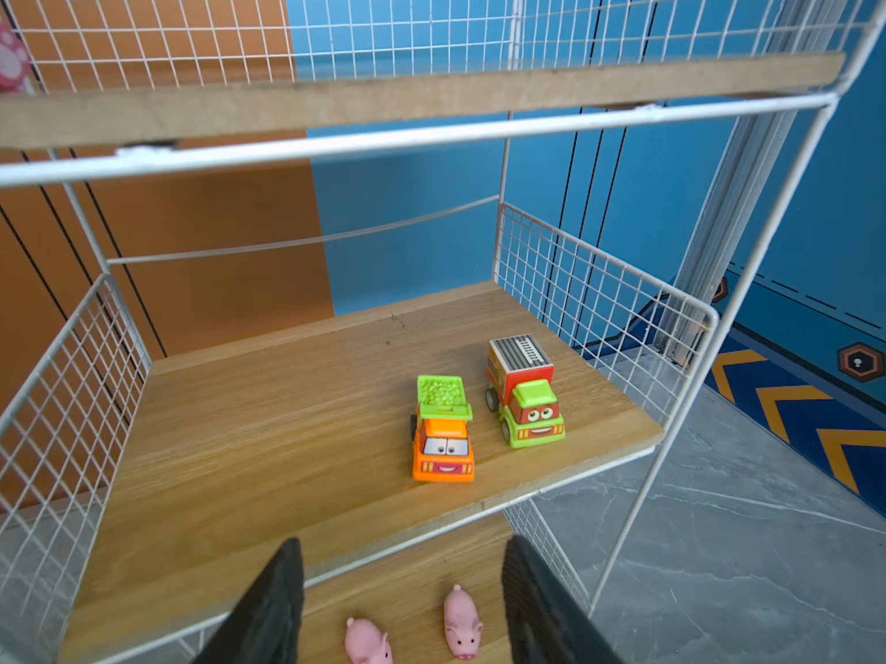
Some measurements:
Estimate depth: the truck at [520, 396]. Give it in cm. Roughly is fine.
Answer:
20
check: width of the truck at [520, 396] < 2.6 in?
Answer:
yes
